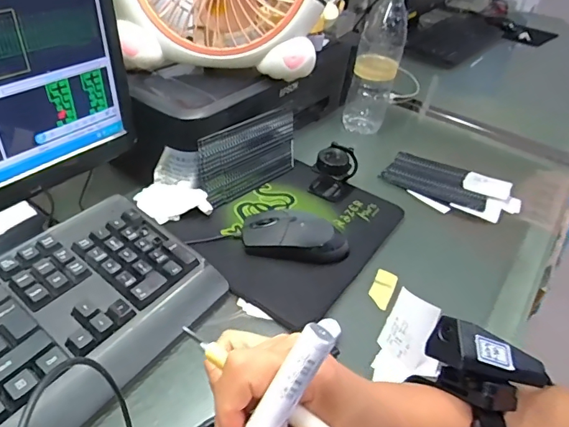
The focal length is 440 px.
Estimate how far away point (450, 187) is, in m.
0.595
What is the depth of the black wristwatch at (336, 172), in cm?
57.6
